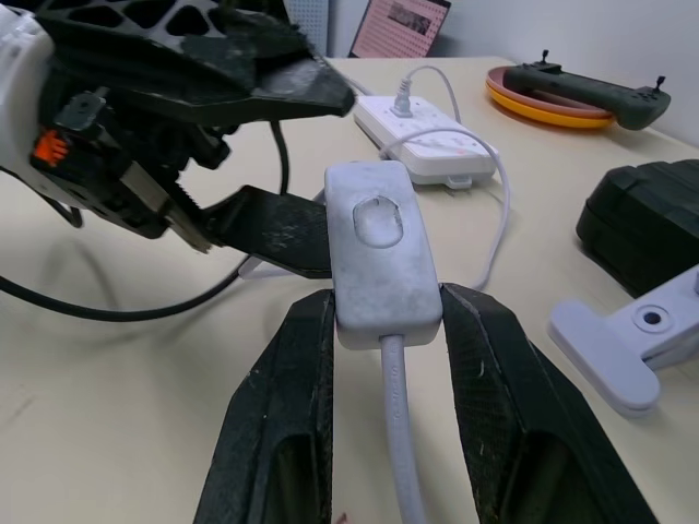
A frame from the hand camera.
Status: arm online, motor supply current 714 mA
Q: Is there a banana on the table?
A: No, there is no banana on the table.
Q: Which one is farther, camera-wise: the switch located at (x=382, y=257) or the surface at (x=165, y=210)?
A: surface at (x=165, y=210)
Q: Does the surface at (x=50, y=162) or the surface at (x=150, y=364) sit farther from the camera?
A: surface at (x=150, y=364)
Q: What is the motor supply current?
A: 714 mA
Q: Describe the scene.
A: Two dark gripper jaws hold a white box-shaped device with an oval button and a cord, while another robotic gripper reaches in from the left. Behind them on a pale table are a white power strip with a plug in it, stacked round plates with a dark object on top, and a black case. A pale clamp-like object sits at the right, and a screen stands at the back.
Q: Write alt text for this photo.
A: Black gripper jaws hold a small white corded device above a cluttered, pale tabletop.
